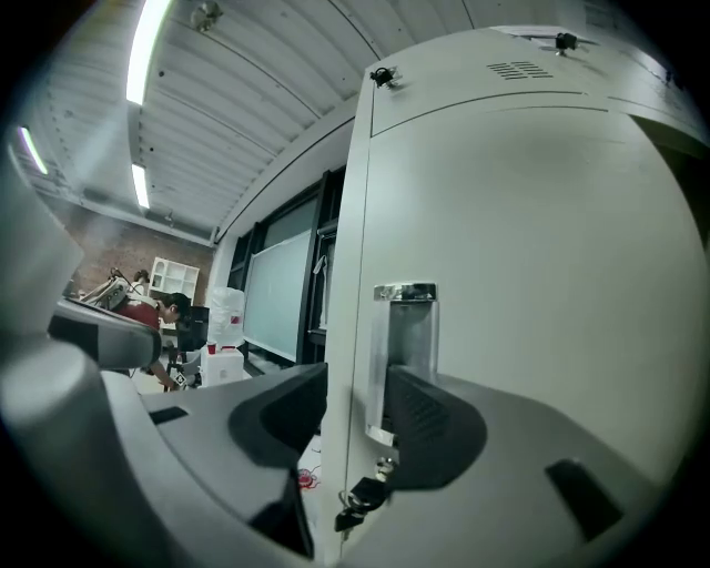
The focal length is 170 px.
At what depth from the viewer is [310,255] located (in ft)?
4.284

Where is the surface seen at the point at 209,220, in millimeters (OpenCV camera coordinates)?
(-3224, -1399, 2798)

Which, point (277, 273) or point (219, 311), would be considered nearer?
point (219, 311)

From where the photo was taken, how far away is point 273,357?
2.038 m

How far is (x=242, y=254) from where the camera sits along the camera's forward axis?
2.851 m

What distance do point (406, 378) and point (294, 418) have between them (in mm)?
59

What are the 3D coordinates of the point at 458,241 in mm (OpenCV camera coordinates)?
(59, -25, 88)

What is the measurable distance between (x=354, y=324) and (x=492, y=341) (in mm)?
86

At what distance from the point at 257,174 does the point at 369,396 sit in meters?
2.687

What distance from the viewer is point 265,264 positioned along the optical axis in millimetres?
2041

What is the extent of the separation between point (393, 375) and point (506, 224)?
0.356ft

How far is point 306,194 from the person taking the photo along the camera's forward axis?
178.9 cm

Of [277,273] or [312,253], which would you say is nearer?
[312,253]

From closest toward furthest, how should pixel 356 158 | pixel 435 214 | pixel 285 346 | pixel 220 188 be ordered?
1. pixel 435 214
2. pixel 356 158
3. pixel 285 346
4. pixel 220 188

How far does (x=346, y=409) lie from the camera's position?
10.7 cm

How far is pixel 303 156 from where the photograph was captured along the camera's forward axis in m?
1.352

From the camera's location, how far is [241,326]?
3.759 feet

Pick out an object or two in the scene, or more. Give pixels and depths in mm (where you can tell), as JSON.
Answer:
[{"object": "handle", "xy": [405, 344], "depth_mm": 104}, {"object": "key", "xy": [361, 500]}]
